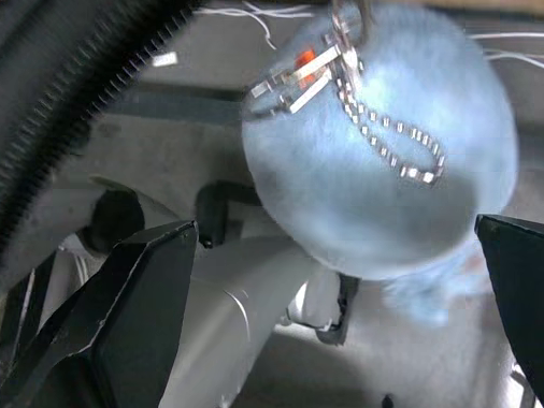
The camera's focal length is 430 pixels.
the spot at (258, 308) z-depth ... 311 mm.
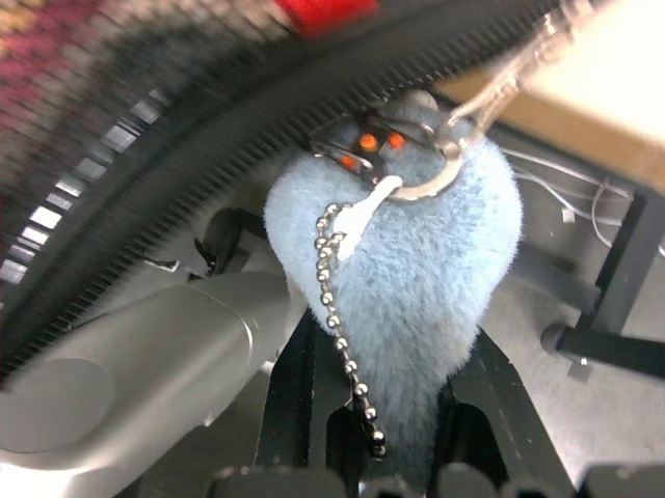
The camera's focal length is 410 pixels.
the spot at (521, 334) z-depth ... 741 mm.
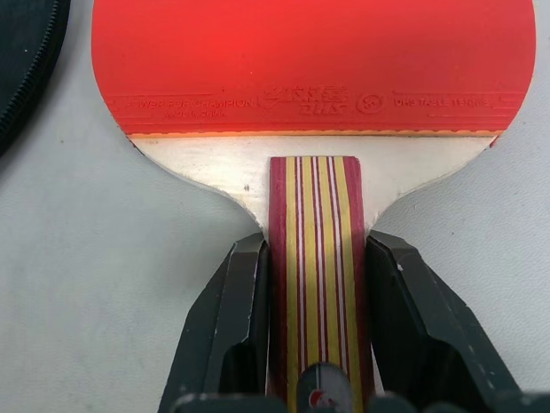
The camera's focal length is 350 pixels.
the spot at (250, 279) z-depth ... 70 mm.
